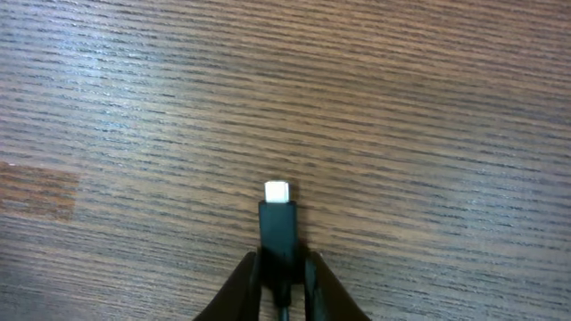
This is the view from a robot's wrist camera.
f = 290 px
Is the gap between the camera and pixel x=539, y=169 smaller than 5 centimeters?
no
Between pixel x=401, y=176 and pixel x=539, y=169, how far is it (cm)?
4.4 centimeters
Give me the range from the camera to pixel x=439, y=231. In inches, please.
3.7 inches
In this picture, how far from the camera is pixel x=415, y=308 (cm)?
9.7 centimeters
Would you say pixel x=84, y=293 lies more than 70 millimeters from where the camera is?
yes
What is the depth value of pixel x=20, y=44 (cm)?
9.5 centimeters
